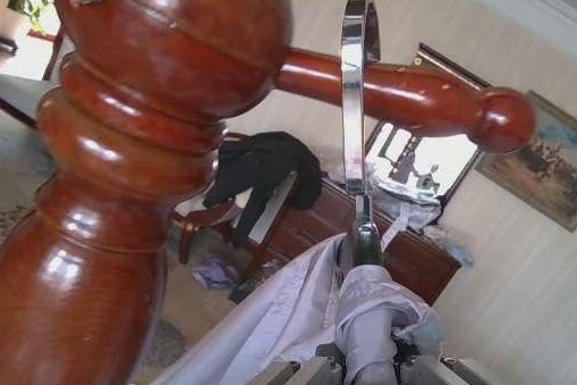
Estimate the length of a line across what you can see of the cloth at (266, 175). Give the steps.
Physical span ≈ 69.2 cm
Edges: (208, 207), (310, 152)
Span in the image = √((310 - 208)² + (207 - 152)²) = 116 px
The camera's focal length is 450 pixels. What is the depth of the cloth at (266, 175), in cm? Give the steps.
Depth = focal length × physical span / span in the image = 450 × 69.2 / 116 = 268.4 cm
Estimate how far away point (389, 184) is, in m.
2.944
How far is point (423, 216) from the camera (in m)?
2.823
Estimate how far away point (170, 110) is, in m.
0.171
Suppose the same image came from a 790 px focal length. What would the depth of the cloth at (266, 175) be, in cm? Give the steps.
Depth = focal length × physical span / span in the image = 790 × 69.2 / 116 = 471.3 cm
